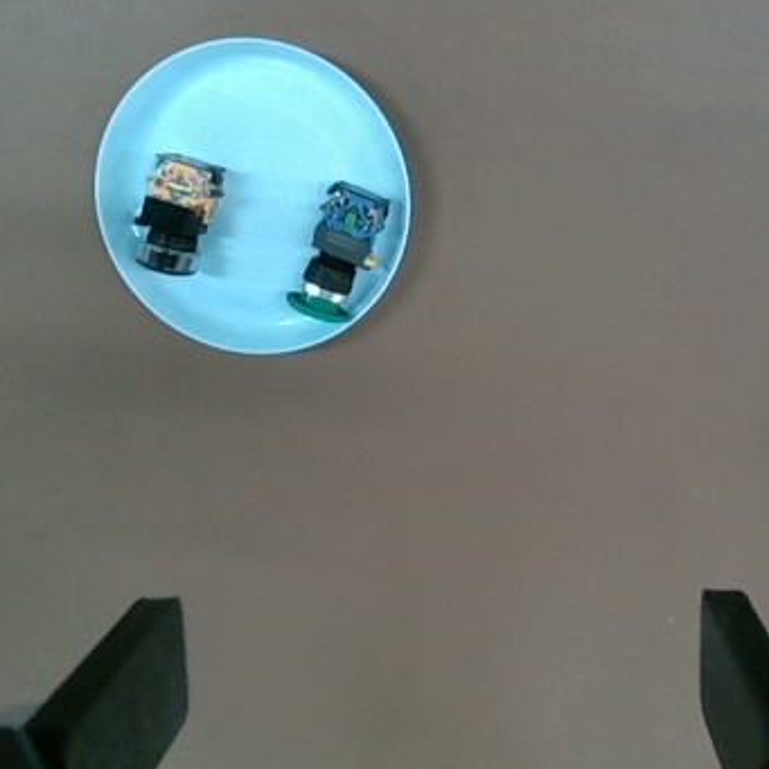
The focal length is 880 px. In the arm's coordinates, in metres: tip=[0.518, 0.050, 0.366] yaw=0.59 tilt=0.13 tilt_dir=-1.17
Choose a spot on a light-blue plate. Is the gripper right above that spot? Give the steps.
Light-blue plate: pixel (258, 107)
Spot straight below the gripper: (501, 251)
Gap right in the image ≈ -0.141 m
Gap up in the image ≈ 0.090 m
Image right, in the arm's axes = (cos(yaw), sin(yaw)) = (cos(0.59), sin(0.59)) = (0.831, 0.556)
Image up, in the arm's axes = (-sin(yaw), cos(yaw)) = (-0.556, 0.831)
Move = gap right * image right + gap up * image up = -0.141 * (0.831, 0.556) + 0.090 * (-0.556, 0.831) = (-0.167, -0.004) m
New position = tip + move = (0.518, 0.050) + (-0.167, -0.004) = (0.351, 0.046) m
Length of the move = sqrt((-0.167)^2 + (-0.004)^2) = 0.167 m
Lined up (within 0.02 m)? 0.167 >= 0.02, so no
